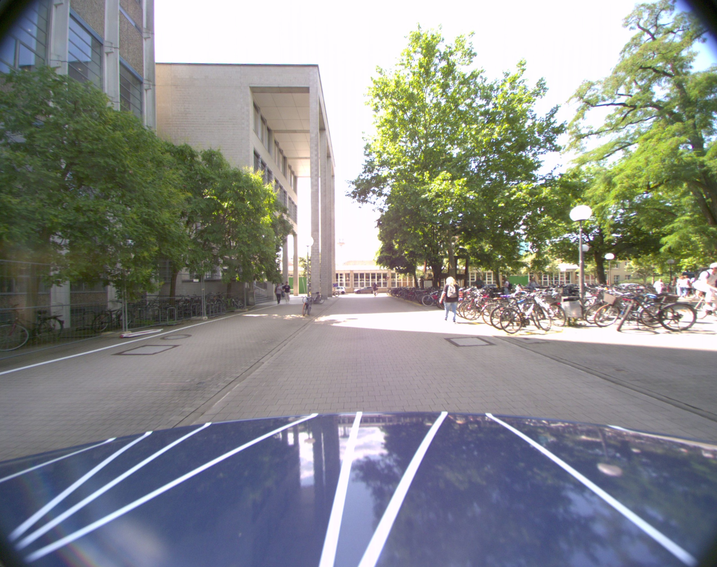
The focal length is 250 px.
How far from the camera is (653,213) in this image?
72.5ft

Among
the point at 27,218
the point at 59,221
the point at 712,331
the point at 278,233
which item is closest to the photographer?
the point at 27,218

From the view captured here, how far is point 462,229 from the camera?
856 inches

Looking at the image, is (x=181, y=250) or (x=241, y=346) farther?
(x=181, y=250)

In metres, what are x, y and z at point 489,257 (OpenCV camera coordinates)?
(12.09, -2.72, 23.54)

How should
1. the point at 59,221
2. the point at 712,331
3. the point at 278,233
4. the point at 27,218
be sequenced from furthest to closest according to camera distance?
1. the point at 278,233
2. the point at 712,331
3. the point at 59,221
4. the point at 27,218

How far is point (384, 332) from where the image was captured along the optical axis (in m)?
8.37

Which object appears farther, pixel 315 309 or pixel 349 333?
pixel 315 309

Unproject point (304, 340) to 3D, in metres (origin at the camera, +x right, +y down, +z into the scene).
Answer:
(-1.67, 1.64, 7.65)

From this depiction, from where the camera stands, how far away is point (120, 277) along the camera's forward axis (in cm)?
755

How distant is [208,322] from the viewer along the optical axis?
11237 mm

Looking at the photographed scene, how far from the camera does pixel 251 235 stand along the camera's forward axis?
11329 millimetres

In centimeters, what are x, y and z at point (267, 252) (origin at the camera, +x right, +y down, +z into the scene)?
(-414, -150, 1125)

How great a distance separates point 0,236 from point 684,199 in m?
37.0

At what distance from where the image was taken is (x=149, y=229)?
22.5 ft

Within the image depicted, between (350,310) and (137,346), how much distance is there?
10648 mm

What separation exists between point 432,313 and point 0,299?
18273mm

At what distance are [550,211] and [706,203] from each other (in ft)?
62.1

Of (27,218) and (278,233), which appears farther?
(278,233)

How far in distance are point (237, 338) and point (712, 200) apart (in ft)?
96.2

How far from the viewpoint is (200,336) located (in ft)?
26.9

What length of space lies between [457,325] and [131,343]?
33.4 ft

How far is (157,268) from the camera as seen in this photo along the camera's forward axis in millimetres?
8259
